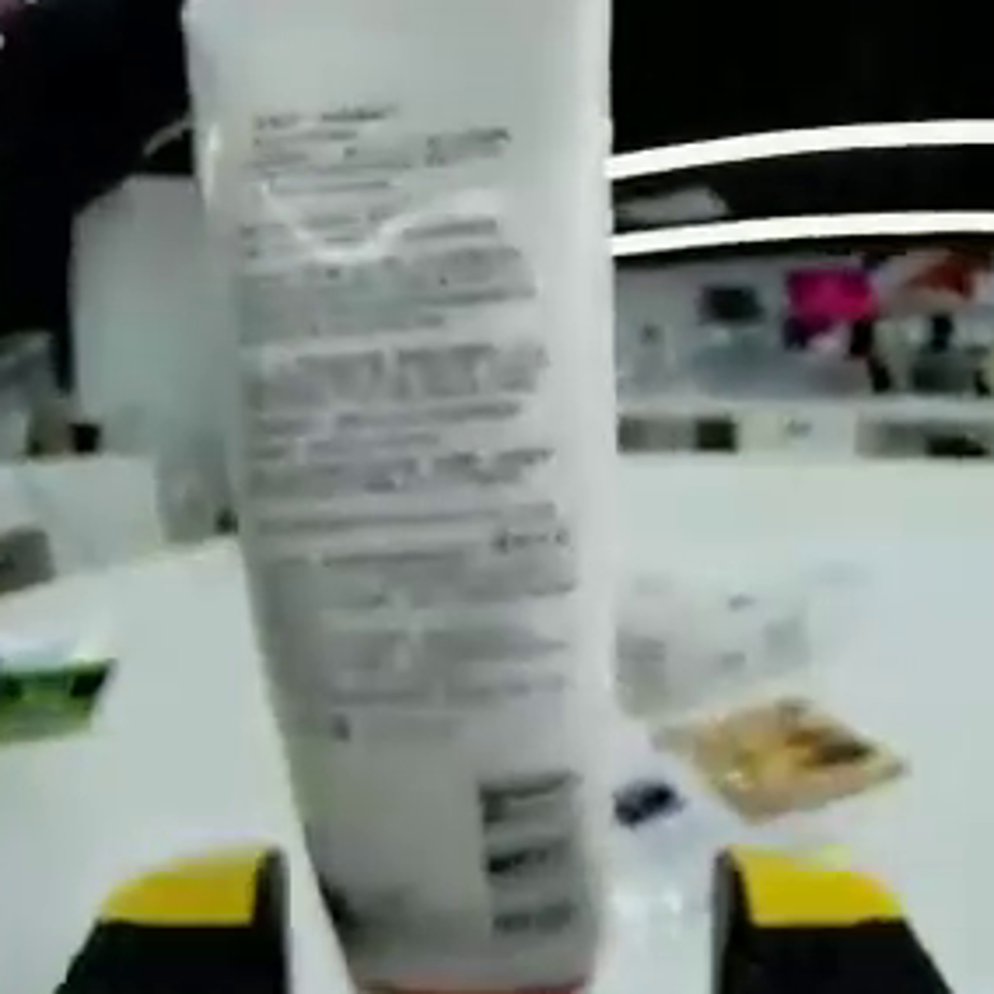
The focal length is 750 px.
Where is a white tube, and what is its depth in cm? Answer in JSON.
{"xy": [400, 113], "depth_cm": 7.4}
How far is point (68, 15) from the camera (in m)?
2.376
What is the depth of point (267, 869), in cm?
9.7
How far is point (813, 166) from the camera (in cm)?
457.3
